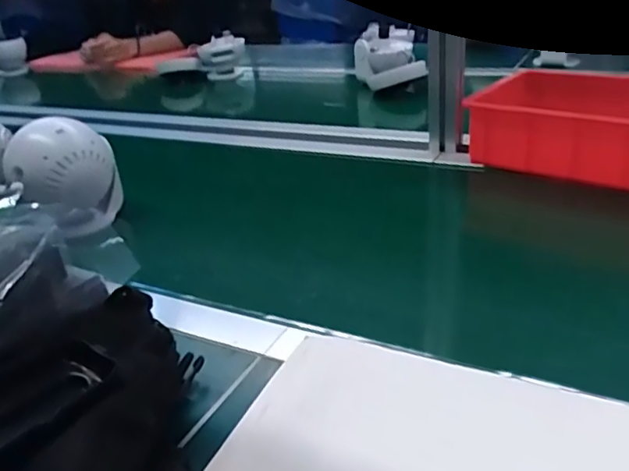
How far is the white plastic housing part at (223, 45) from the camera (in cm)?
138.5
